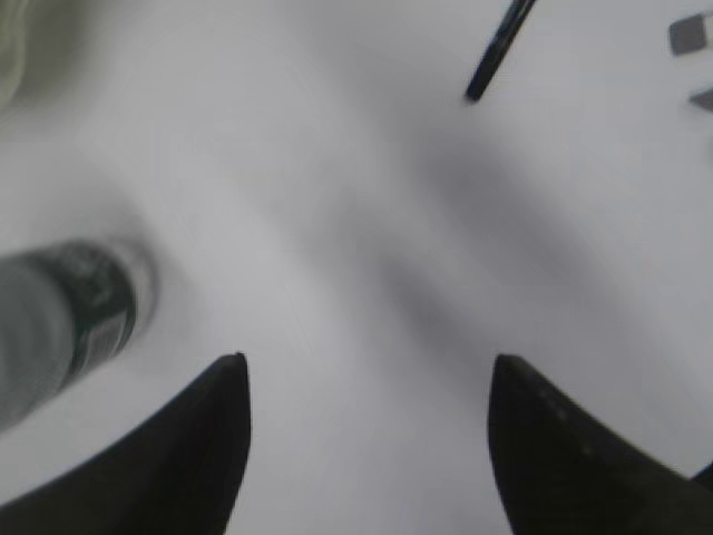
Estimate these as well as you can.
Depth to the spot at 624,272, please.
Answer: approx. 28.0cm
Distance between the spot at 339,295 and the spot at 624,272 please
Answer: approx. 14.6cm
What's the depth to the spot at 159,336?
Answer: approx. 29.0cm
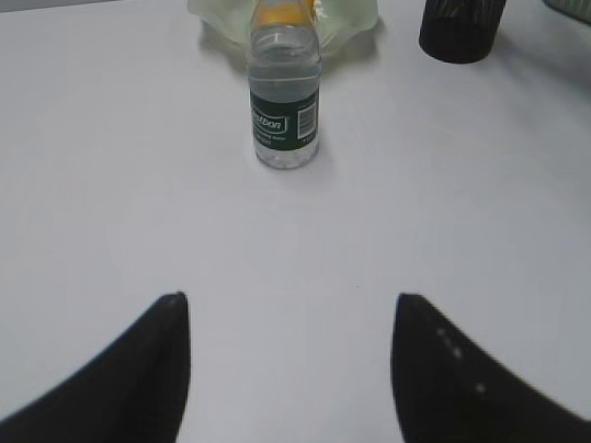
Depth to the spot at 275,138, please.
Answer: approx. 44.4cm
Distance between the spot at 169,436 and the spot at 368,82 please
Answer: approx. 49.5cm
What's the depth to the spot at 442,213?
Answer: approx. 44.8cm
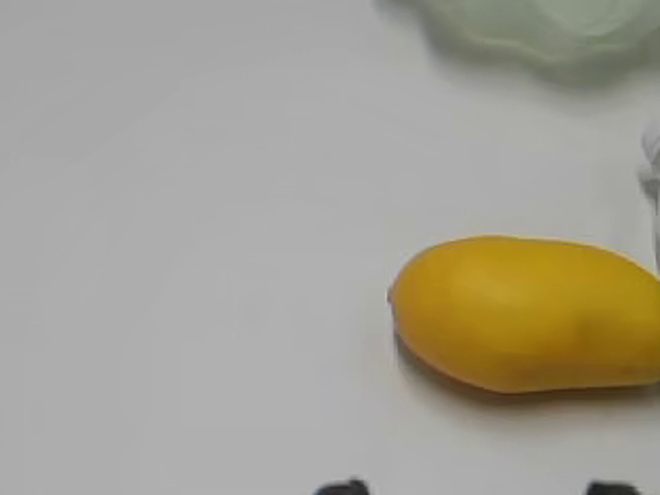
Depth to the spot at 561,415, please.
Answer: approx. 41.4cm
Distance between the spot at 409,125 and the spot at 187,147 please
Answer: approx. 11.2cm
What's the depth to the spot at 409,288?
Answer: approx. 41.4cm
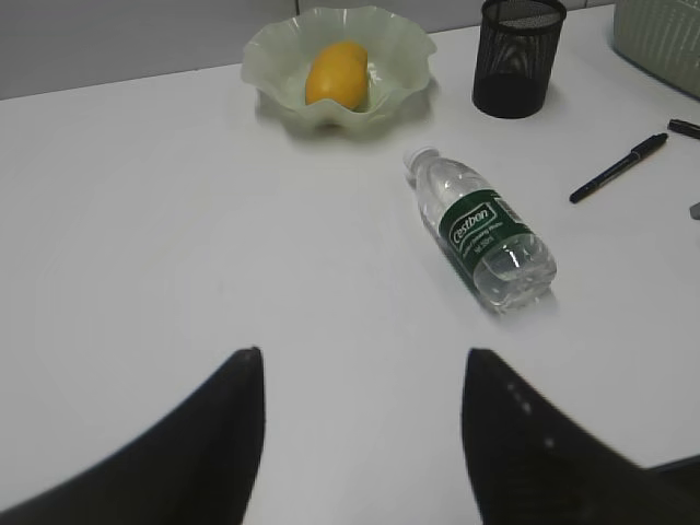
Depth to the spot at 296,403, please.
Answer: approx. 37.7cm
Distance between the spot at 319,106 and the spot at 462,183 please
Answer: approx. 17.8cm
What's the depth to the spot at 159,219?
Answer: approx. 50.7cm
